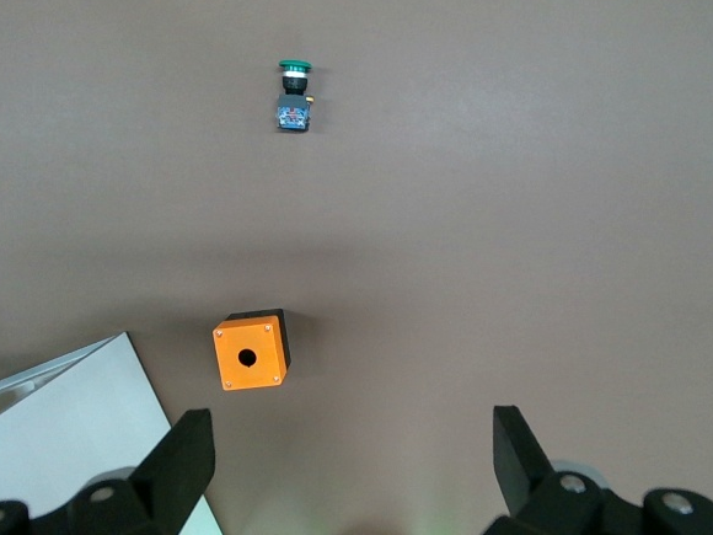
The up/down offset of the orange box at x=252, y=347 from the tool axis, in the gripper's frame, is 4.4 in down.
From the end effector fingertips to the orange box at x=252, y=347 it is 17.1 in.
